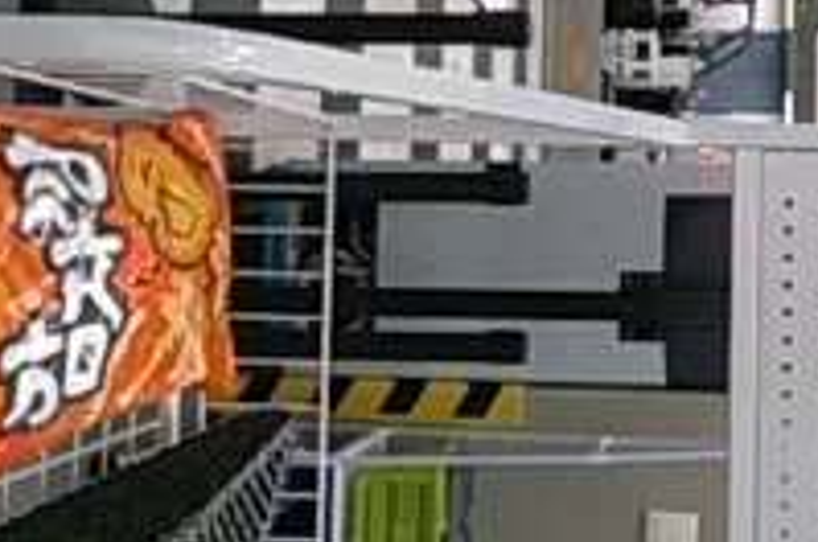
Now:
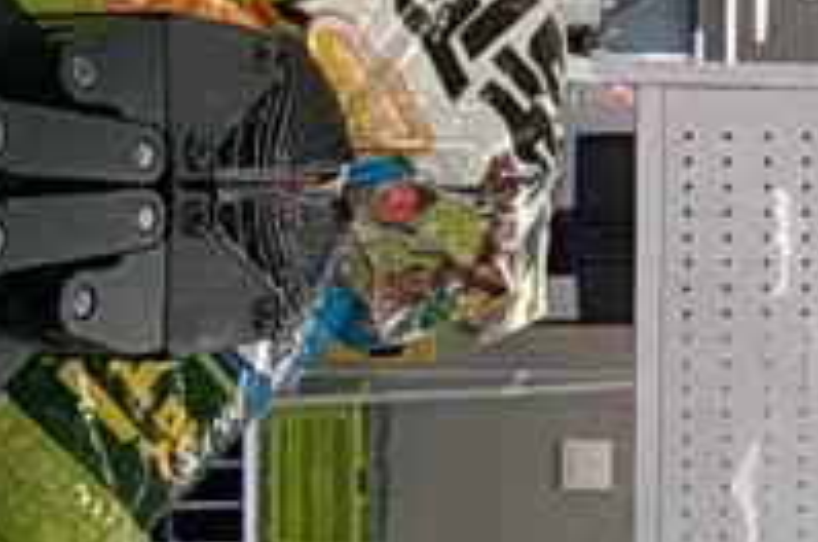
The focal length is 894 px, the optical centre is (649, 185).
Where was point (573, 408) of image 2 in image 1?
[656, 477]
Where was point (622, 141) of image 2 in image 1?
[716, 204]
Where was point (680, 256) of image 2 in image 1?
[779, 332]
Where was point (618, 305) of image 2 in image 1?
[710, 372]
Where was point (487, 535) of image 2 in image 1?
out of view
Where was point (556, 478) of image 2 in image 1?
out of view
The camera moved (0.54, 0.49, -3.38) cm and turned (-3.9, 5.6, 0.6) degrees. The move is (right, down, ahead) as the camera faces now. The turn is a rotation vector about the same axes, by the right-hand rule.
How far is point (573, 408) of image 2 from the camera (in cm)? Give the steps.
Same point in image 1: (656, 477)
Lens distortion: small
Corrected for the turn = (656, 477) rotated by (3.9, -5.6, -0.6) degrees = (572, 412)
Parallax in y = 412 - 408 = 4 px, too small to triangulate
Depth by eye ≈ 223.6 cm
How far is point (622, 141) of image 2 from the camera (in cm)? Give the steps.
Same point in image 1: (716, 204)
Lens distortion: small
Corrected for the turn = (716, 204) rotated by (3.9, -5.6, -0.6) degrees = (628, 143)
Parallax in x = 628 - 622 = 6 px, too small to triangulate
Depth by eye ≈ 161.1 cm
